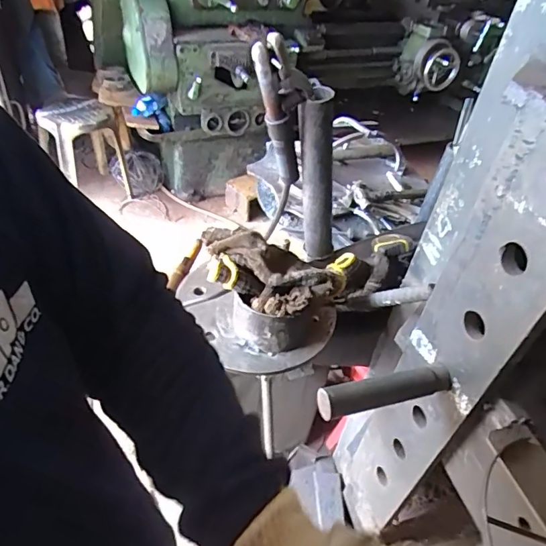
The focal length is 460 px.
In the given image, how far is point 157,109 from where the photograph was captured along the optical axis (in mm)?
2166

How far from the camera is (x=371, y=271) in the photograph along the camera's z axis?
763 mm

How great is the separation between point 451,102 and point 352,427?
210.3cm

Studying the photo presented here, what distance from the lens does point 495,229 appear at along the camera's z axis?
1.455 feet

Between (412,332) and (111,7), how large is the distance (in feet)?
7.06

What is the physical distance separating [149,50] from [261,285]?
161.6 cm

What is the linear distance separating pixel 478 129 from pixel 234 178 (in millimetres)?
1839

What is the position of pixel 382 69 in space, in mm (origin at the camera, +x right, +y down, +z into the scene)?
(557, -1035, 2347)

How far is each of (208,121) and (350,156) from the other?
1197 millimetres

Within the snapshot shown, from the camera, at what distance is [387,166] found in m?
1.10

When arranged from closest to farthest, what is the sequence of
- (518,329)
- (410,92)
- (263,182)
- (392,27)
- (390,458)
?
(518,329) → (390,458) → (263,182) → (392,27) → (410,92)

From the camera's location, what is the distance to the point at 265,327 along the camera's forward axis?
23.76 inches

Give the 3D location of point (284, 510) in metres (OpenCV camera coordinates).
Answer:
(0.007, 0.143, 0.279)

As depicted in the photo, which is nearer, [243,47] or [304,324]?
[304,324]

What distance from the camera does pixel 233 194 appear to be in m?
2.32

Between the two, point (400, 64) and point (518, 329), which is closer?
point (518, 329)

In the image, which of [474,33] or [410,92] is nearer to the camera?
[474,33]

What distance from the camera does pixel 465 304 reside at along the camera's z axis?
0.50 m

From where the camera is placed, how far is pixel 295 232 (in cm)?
93.7

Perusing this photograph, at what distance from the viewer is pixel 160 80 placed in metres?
1.95

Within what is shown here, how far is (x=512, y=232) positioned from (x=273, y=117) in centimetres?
34.4

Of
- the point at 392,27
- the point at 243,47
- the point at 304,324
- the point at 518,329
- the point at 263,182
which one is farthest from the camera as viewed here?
the point at 392,27

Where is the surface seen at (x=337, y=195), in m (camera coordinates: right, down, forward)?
(0.140, -0.168, 1.001)
